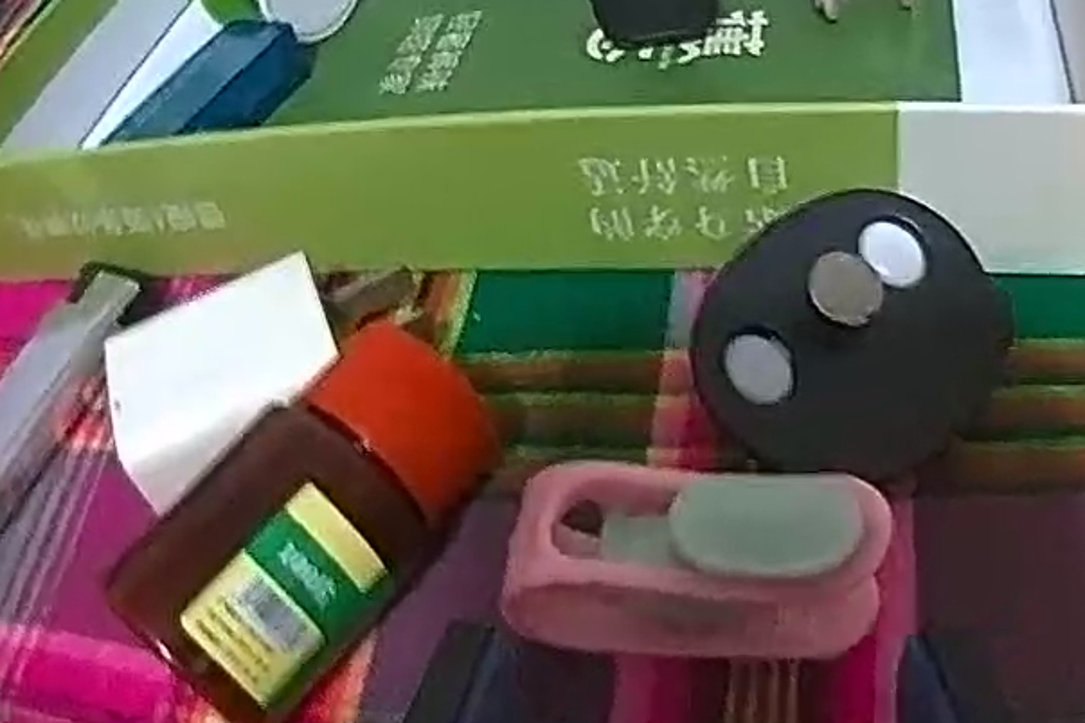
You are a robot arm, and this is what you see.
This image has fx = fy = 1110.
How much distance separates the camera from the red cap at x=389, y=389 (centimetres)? 14.5 centimetres
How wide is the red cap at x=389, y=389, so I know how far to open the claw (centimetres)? 1.6 centimetres
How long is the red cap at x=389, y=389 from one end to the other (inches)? 1.1 inches
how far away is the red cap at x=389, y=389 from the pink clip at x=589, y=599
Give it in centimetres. 4.0 centimetres
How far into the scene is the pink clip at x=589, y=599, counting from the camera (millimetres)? 133 millimetres
